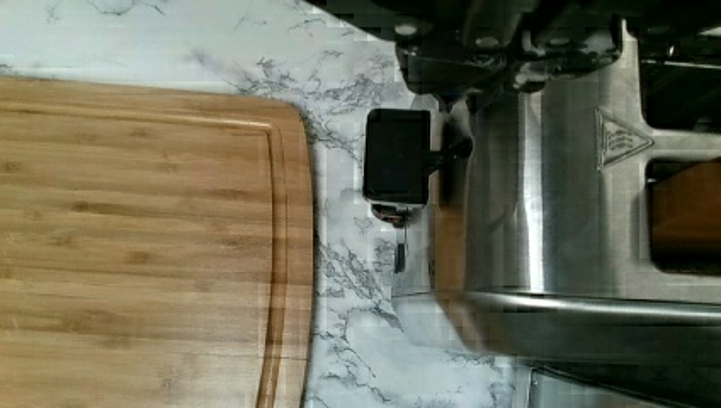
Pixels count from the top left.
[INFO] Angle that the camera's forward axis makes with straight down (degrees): 12 degrees
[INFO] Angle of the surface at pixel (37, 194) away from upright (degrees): 90 degrees
